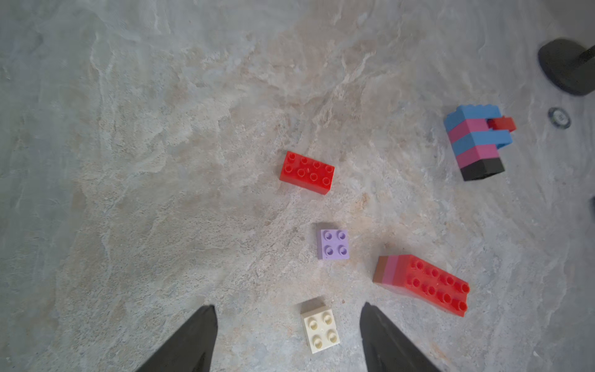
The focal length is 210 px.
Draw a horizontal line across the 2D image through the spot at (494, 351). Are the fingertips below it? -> No.
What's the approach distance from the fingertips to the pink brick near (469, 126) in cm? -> 23.1 centimetres forward.
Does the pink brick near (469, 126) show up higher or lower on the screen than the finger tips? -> The pink brick near (469, 126) is higher in the shot.
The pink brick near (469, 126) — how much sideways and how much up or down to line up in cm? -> Translate 24.8 centimetres to the right and 3.8 centimetres up.
